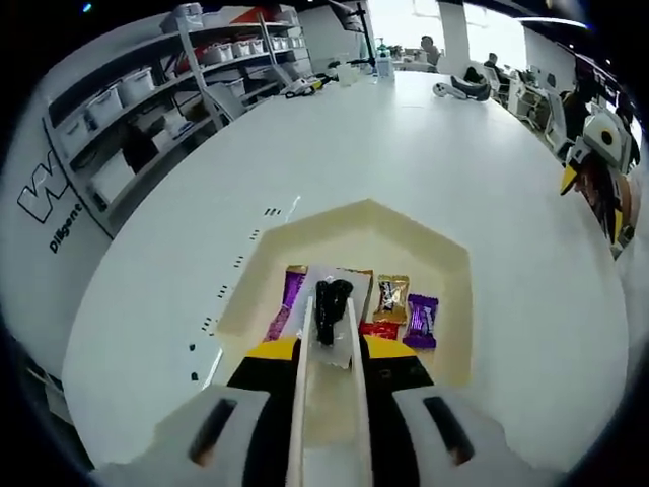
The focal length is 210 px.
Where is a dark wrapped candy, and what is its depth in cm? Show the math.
Location: (330, 305)
Edge pixels: (316, 337), (337, 279)
Size in the image = sqrt((337 - 316)**2 + (337 - 279)**2) = 62 px
Physical size ~ 4.5 cm
Depth = focal length * physical size / size in the image = 210 * 4.5 / 62 = 15.2 cm
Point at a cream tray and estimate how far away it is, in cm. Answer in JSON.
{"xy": [447, 259], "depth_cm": 16.3}
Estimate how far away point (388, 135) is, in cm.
37.6
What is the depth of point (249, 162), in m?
0.41
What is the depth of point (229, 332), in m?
0.16
